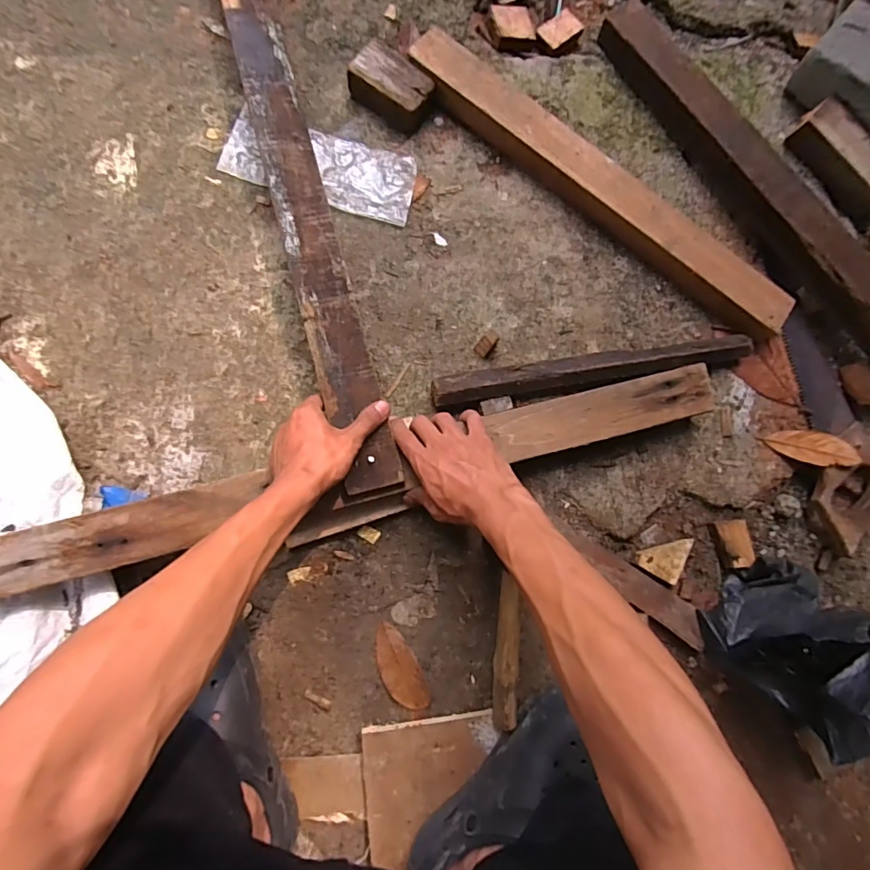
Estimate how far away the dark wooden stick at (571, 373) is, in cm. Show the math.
Opposite edges: (431, 395), (752, 344)
Actual span ≈ 39.7 cm
Span in the image = sqrt((752 - 431)^2 + (395 - 344)^2) = 325 px
Focal length ≈ 490 px
Distance from the camera = focal length * actual span / span in the image = 490 * 39.7 / 325 = 59.9 cm
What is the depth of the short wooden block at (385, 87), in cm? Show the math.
Opposite edges: (353, 58), (428, 114)
Actual span ≈ 11.8 cm
Span in the image = sqrt((428 - 353)^2 + (114 - 58)^2) = 94 px
Distance from the camera = focal length * actual span / span in the image = 490 * 11.8 / 94 = 61.5 cm
